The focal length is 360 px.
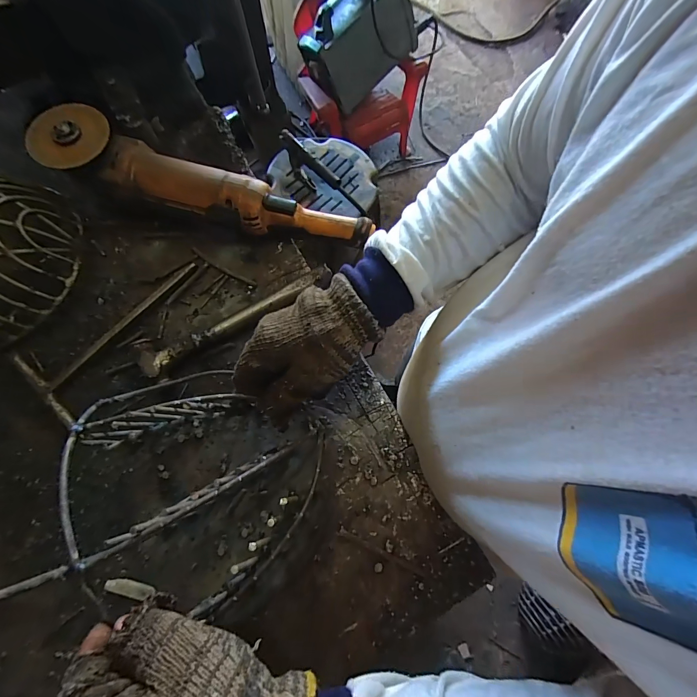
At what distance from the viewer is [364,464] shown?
374 mm

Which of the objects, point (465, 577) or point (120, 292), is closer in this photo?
point (465, 577)

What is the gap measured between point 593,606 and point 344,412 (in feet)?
0.833

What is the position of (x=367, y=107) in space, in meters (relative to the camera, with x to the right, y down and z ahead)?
(0.071, -0.923, 1.367)

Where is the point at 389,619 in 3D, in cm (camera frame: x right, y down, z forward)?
(3.8, 25.3, 33.2)

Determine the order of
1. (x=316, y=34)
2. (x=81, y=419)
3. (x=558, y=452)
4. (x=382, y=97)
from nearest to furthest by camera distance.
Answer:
(x=558, y=452) < (x=81, y=419) < (x=316, y=34) < (x=382, y=97)

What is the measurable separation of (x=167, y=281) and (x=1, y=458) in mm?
255

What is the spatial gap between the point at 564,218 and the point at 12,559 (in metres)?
0.552

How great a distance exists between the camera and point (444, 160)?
161.7 centimetres

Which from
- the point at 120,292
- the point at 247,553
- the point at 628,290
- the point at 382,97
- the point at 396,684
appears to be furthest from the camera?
the point at 382,97

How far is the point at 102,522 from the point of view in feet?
1.201

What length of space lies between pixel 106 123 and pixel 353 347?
37.5 cm

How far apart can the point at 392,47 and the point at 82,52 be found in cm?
117.2

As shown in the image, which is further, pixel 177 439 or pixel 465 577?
pixel 177 439

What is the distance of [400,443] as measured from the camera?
37.9 cm

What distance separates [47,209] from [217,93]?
112.5 cm

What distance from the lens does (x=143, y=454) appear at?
1.263 ft

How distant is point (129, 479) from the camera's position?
37.9cm

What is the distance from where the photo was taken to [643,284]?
0.495 ft

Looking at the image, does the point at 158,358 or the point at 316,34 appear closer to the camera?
the point at 158,358

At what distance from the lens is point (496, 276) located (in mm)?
329

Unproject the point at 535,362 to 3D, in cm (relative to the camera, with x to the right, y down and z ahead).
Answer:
(10.7, 0.8, 20.5)

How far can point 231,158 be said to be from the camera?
48.1 centimetres
